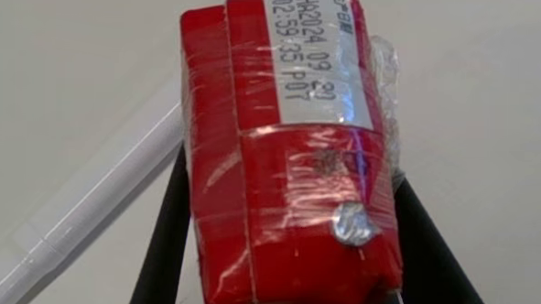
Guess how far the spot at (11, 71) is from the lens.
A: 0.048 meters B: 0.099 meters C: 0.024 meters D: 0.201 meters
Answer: D
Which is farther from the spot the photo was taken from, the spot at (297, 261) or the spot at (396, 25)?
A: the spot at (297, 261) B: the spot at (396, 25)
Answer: B
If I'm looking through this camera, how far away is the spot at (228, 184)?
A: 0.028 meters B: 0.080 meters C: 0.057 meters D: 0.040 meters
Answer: B
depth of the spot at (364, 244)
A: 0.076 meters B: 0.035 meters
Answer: A
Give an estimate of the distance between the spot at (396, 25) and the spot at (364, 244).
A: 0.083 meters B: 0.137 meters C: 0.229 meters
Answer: B
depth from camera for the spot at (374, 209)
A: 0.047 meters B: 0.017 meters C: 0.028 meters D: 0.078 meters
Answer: D
